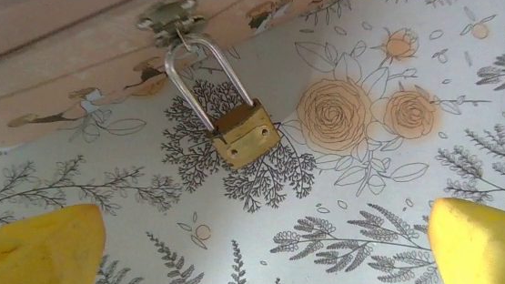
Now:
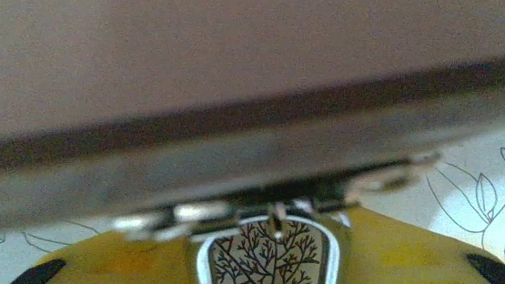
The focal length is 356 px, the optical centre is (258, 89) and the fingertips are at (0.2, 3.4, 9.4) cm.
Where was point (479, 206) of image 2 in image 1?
[329, 58]
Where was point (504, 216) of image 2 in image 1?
[343, 60]
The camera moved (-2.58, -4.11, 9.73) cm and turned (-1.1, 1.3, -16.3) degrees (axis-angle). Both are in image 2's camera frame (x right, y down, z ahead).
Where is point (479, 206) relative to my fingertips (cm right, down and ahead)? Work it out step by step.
In image 1: (329, 58)
Lens distortion: small
With the camera's turn undone = (329, 58) rotated by (1.1, -1.3, 16.3) degrees = (328, 71)
Parallax in x = 328 − 479 = -151 px
Pixels from centre = 328 − 258 = 70 px
Depth = (focal length × move right − pixels from centre × move ahead) ÷ parallax = (356 × (-2.58) − 70 × 9.73) ÷ (-151) = (-918.48 − 681.1) ÷ (-151) = -1599.58 ÷ (-151) = 10.6 cm
Right of the camera = (x − centre x) × depth ÷ focal length = (479 − 258) × 10.6 ÷ 356 = 6.6 cm
Down from the camera = (y − centre y) × depth ÷ focal length = (206 − 89) × 10.6 ÷ 356 = 3.5 cm
Offset = (right, down, depth) − fingertips = (6.6, 3.5, 10.6) − (0.2, 3.4, 9.4) = (6.4, 0.1, 1.2) cm
Between the fingers? no
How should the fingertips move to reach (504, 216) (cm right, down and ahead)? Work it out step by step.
In image 1: (343, 60)
Lens distortion: small
With the camera's turn undone = (343, 60) rotated by (1.1, -1.3, 16.3) degrees = (340, 77)
Parallax in x = 340 − 504 = -164 px
Pixels from centre = 340 − 258 = 82 px
Depth = (focal length × move right − pixels from centre × move ahead) ÷ parallax = (356 × (-2.58) − 82 × 9.73) ÷ (-164) = (-918.48 − 797.86) ÷ (-164) = -1716.34 ÷ (-164) = 10.5 cm
Right of the camera ≈ 7.4 cm
Down from the camera ≈ 3.8 cm
Offset = (right, down, depth) − fingertips = (7.4, 3.8, 10.5) − (0.2, 3.4, 9.4) = (7.2, 0.4, 1.1) cm
Between the fingers? no
